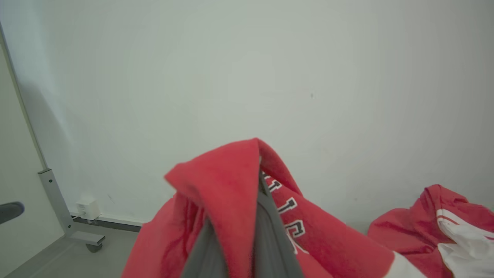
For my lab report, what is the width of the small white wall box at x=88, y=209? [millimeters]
95
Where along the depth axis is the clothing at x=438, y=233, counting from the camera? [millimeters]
252
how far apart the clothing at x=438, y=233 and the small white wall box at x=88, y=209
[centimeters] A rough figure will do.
120
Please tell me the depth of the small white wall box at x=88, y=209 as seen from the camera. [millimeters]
868
